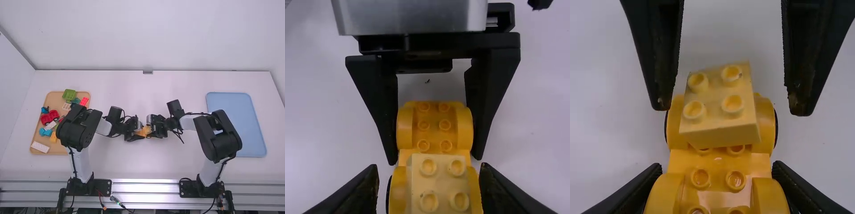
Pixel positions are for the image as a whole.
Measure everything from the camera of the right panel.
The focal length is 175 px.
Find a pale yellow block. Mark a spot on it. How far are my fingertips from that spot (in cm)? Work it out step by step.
Where the fingertips would meet: at (717, 171), depth ≈ 9.5 cm
Pale yellow block: at (719, 102), depth ≈ 7.8 cm
Ahead = object depth - fingertip depth = 7.8 - 9.5 = -1.7 cm
Right of the fingertips ≈ 0.1 cm
Down from the fingertips ≈ -3.7 cm
Straight-line distance = sqrt(ahead^2 + right^2 + down^2) = sqrt((-1.7)^2 + 0.1^2 + (-3.7)^2) = 4.1 cm
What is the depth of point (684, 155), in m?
0.088
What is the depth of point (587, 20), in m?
0.185
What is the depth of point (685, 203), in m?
0.075
